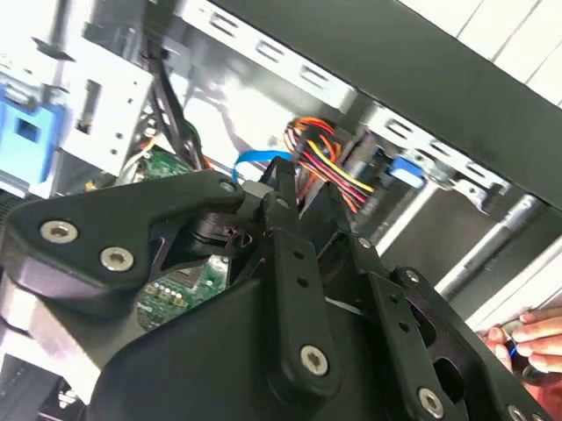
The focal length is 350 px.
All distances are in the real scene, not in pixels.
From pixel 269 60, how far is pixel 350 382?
0.133 meters

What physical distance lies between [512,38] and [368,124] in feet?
0.774

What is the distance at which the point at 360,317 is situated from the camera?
93mm

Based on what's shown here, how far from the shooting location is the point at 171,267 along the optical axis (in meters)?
0.102

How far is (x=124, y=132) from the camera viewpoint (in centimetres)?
18.0

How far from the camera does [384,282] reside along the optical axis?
101mm

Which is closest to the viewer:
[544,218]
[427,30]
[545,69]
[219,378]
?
[219,378]

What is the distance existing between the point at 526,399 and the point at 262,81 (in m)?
0.297

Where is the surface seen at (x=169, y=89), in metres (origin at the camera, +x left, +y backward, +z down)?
(0.065, -0.206, -0.071)

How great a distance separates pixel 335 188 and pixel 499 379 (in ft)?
0.309

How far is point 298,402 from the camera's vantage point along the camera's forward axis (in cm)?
6.1

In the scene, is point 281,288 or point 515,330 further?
point 515,330

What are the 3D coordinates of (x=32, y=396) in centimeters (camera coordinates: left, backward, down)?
(23.9, -33.2, 18.2)

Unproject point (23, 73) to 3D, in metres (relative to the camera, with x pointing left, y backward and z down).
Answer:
(0.127, -0.170, -0.067)

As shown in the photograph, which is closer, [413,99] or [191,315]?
[191,315]

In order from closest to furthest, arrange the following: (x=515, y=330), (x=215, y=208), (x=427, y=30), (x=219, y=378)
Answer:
(x=219, y=378) → (x=215, y=208) → (x=427, y=30) → (x=515, y=330)

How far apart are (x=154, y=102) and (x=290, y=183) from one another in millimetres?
129

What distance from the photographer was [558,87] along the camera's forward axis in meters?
0.314

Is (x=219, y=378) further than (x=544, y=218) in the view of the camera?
No

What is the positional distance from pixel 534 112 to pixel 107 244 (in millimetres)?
177

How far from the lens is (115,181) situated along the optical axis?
1.163ft

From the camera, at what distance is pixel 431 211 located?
0.286 m

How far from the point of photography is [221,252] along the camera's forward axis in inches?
4.47
